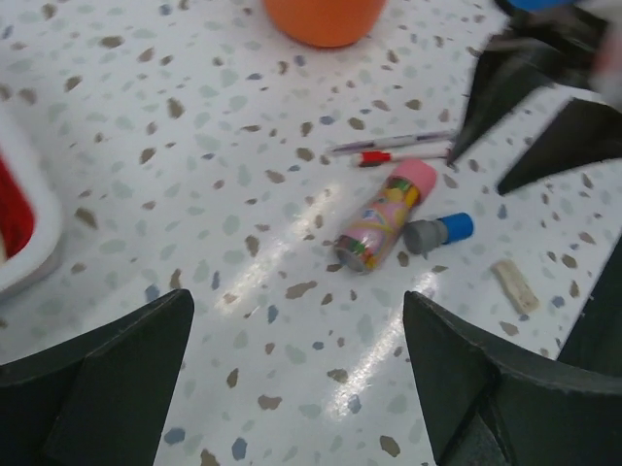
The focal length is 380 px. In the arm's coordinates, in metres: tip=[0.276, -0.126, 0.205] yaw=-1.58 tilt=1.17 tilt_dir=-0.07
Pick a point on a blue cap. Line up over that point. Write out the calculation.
Blue cap: at (459, 223)
Going straight down, the gripper lands at: (274, 335)
Error right in the image ≈ 0.172 m
Error up in the image ≈ 0.105 m
Image right, in the arm's axes = (cos(yaw), sin(yaw)) = (cos(-1.58), sin(-1.58)) = (-0.009, -1.000)
Image up, in the arm's axes = (-sin(yaw), cos(yaw)) = (1.000, -0.009)
Move = error right × image right + error up × image up = 0.172 × (-0.009, -1.000) + 0.105 × (1.000, -0.009) = (0.103, -0.173) m
Target = tip + move = (0.276, -0.126) + (0.103, -0.173) = (0.379, -0.299) m
Length of the move = √(0.103² + (-0.173)²) = 0.201 m
Lined up to begin with (within 0.02 m)? 0.201 ≥ 0.02, so no
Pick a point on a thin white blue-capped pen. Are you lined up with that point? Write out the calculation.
Thin white blue-capped pen: at (411, 140)
Going straight down, the gripper lands at: (274, 335)
Error right in the image ≈ 0.141 m
Error up in the image ≈ 0.208 m
Image right, in the arm's axes = (cos(yaw), sin(yaw)) = (cos(-1.58), sin(-1.58)) = (-0.009, -1.000)
Image up, in the arm's axes = (-sin(yaw), cos(yaw)) = (1.000, -0.009)
Move = error right × image right + error up × image up = 0.141 × (-0.009, -1.000) + 0.208 × (1.000, -0.009) = (0.207, -0.143) m
Target = tip + move = (0.276, -0.126) + (0.207, -0.143) = (0.483, -0.269) m
Length of the move = √(0.207² + (-0.143)²) = 0.252 m
Lined up (within 0.02 m)? 0.252 ≥ 0.02, so no
